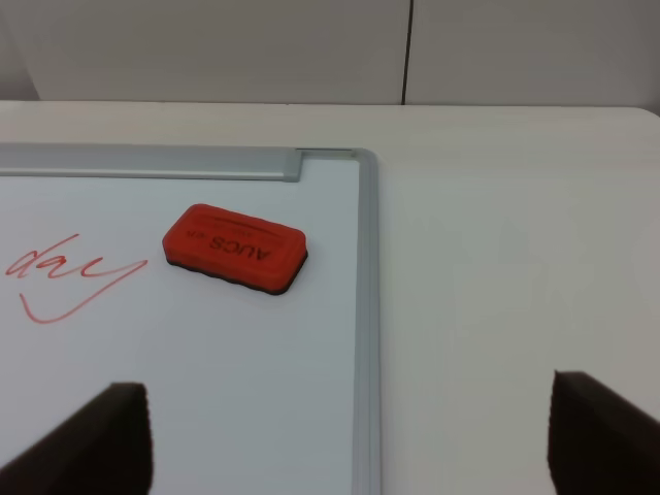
Input: Which of these is closer to the viewer: pixel (540, 185) or pixel (376, 415)? Tell me briefly.
Output: Comparing how far pixel (540, 185) and pixel (376, 415) are from the camera, the nearer is pixel (376, 415).
Input: How far is pixel (418, 113) to pixel (540, 185) (m)? Roughly is fine. Tell me briefly.
Output: Pixel (418, 113) and pixel (540, 185) are 0.15 metres apart.
Input: Which sits in front relative to the camera, pixel (100, 241) or pixel (52, 400)? Tell me briefly.
Output: Between pixel (52, 400) and pixel (100, 241), the nearer to the camera turns out to be pixel (52, 400).
Input: Can you estimate how far pixel (376, 415) is from pixel (52, 400) (m)? Roughly is fine. Tell me briefly.
Output: From pixel (52, 400) to pixel (376, 415) it is 0.20 metres.
